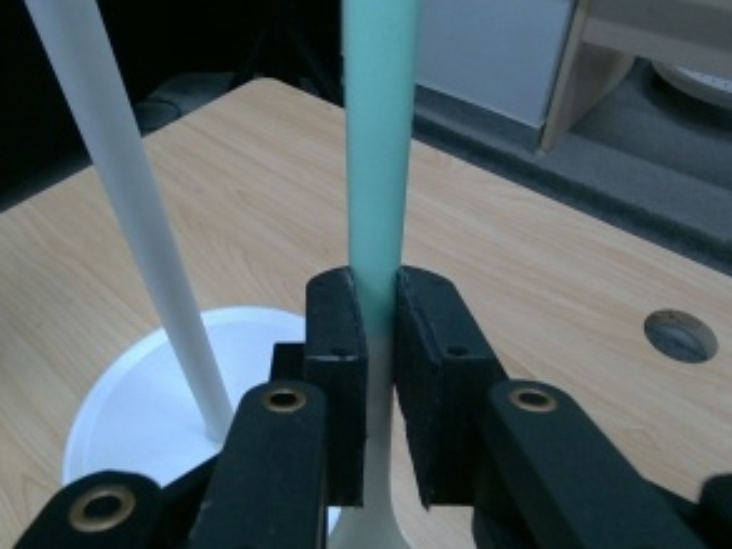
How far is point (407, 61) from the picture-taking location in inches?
3.15

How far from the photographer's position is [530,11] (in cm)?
135.1

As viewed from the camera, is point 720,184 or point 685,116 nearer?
point 720,184

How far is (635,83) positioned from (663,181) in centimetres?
50.9

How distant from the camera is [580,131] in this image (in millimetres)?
1607

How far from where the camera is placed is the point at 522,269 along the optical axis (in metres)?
0.464

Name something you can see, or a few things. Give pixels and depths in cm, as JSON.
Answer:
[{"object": "spatula", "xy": [374, 129], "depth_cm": 8.4}]

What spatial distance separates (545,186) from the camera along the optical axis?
1472mm

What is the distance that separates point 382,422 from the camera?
0.402 feet

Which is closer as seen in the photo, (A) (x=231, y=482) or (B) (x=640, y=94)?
(A) (x=231, y=482)

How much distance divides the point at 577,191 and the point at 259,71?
0.958 metres

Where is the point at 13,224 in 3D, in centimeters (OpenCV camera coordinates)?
(-34.4, -4.9, 50.7)

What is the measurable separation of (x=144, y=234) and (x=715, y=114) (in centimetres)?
187.9

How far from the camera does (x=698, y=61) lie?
48.20 inches

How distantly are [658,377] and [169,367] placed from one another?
0.345m

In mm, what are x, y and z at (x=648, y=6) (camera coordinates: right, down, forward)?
(608, -581, 1222)

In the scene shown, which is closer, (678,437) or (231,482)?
(231,482)

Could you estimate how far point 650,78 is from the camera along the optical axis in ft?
5.939
